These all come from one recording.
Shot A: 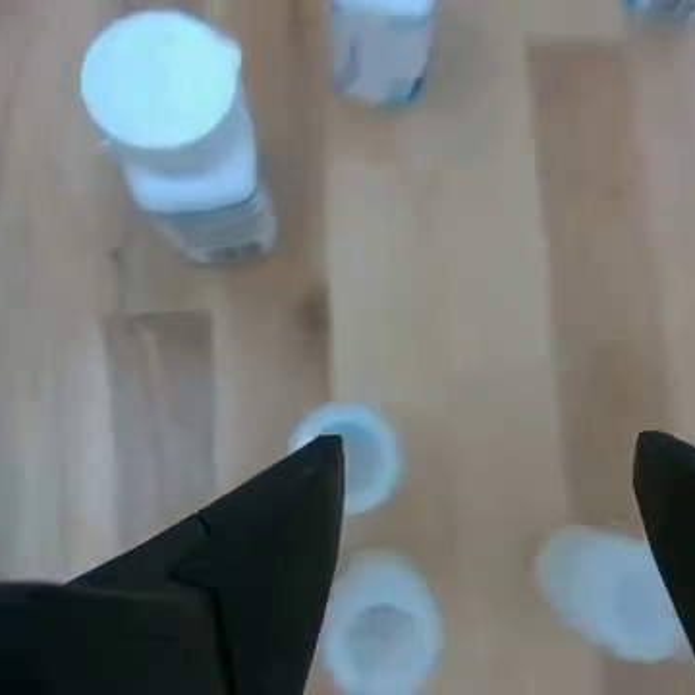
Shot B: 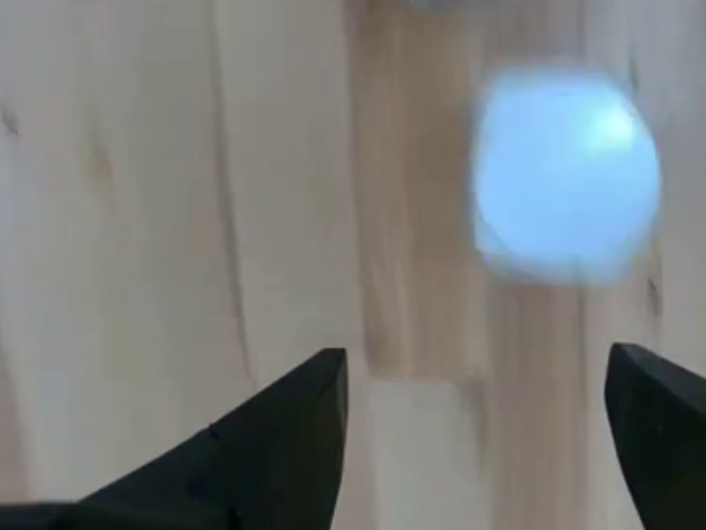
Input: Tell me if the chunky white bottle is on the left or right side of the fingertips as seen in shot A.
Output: left
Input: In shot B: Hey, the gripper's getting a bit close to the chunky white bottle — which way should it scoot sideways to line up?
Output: right
